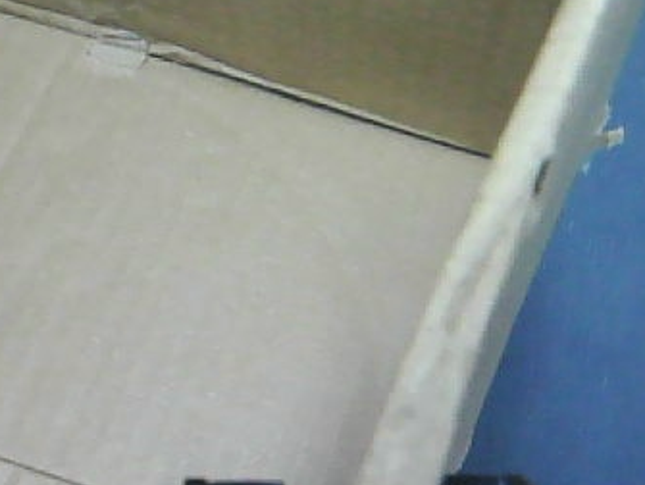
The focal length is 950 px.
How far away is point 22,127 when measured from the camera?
33.0 centimetres

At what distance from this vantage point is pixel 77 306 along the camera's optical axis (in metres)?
0.30

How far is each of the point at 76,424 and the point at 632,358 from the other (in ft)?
0.88

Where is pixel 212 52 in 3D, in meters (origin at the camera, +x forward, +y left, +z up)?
(0.330, 0.037, 0.065)

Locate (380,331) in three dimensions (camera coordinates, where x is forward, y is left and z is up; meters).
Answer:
(0.303, -0.018, -0.029)

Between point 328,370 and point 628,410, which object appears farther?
point 628,410

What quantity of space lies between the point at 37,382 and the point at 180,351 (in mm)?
44

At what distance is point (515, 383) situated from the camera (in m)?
0.38

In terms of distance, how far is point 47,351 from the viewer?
0.974 ft

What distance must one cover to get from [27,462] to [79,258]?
6.7 cm

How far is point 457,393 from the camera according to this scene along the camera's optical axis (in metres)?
0.10

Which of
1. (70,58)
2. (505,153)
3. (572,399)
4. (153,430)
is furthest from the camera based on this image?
(572,399)

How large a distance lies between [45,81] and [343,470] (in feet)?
0.56

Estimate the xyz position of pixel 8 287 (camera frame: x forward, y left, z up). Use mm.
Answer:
(307, 100, -15)

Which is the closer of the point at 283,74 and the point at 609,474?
the point at 283,74

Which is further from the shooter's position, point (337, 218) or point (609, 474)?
point (609, 474)

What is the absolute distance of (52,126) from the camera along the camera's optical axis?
33.0 centimetres

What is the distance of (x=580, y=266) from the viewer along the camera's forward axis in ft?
1.37

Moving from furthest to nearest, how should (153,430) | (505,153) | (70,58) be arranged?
(70,58), (153,430), (505,153)

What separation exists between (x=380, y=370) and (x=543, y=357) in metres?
0.12

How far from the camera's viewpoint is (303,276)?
1.005 ft

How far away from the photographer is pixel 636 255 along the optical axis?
1.480ft

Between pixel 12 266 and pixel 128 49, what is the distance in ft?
0.29
